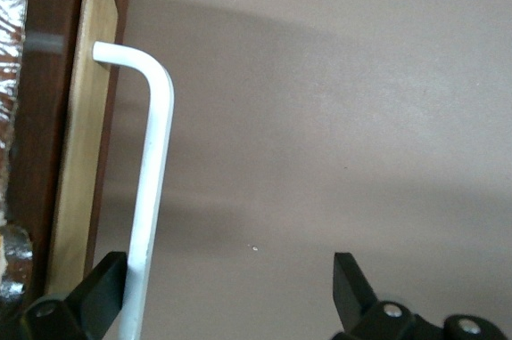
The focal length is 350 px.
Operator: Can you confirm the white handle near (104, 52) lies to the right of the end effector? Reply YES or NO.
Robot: NO.
